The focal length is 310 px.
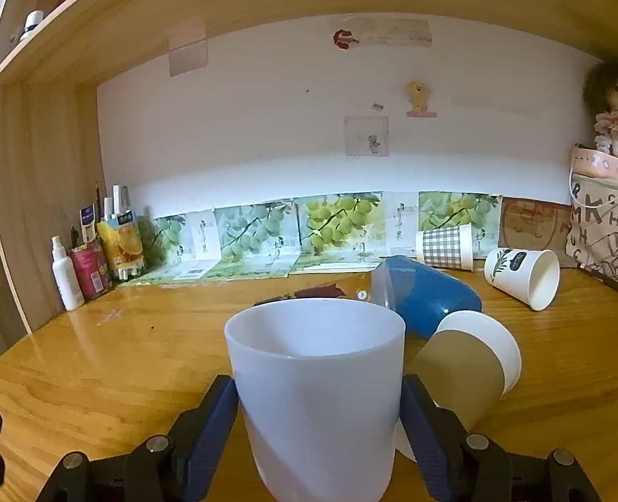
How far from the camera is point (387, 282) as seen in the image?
8.28 inches

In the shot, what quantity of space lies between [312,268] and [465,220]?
0.926 ft

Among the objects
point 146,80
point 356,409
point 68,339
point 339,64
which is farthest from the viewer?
point 146,80

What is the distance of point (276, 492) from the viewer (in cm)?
9.6

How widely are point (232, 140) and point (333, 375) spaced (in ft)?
1.720

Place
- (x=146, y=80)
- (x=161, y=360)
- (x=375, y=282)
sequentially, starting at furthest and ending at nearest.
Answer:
(x=146, y=80)
(x=161, y=360)
(x=375, y=282)

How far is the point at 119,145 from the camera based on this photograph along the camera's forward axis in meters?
0.555

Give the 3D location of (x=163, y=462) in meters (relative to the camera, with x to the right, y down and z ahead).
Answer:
(-0.039, 0.052, 0.060)

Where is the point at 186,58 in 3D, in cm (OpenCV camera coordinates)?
(-23.1, -37.8, 48.5)

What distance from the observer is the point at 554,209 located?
457mm

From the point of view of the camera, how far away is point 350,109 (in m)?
0.481

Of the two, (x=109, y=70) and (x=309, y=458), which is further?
(x=109, y=70)

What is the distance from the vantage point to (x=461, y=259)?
0.403m

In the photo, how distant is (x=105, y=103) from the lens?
529mm

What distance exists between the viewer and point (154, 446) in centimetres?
6.4

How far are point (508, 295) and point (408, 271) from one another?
0.531ft

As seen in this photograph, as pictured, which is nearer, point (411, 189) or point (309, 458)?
point (309, 458)

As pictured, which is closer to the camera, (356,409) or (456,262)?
(356,409)

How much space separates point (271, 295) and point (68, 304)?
1.264ft

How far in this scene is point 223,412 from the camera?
3.46 inches

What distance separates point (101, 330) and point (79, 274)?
18.3cm

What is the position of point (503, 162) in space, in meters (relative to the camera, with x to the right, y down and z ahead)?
(0.335, -0.169, 0.457)

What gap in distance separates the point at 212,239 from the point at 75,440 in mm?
452
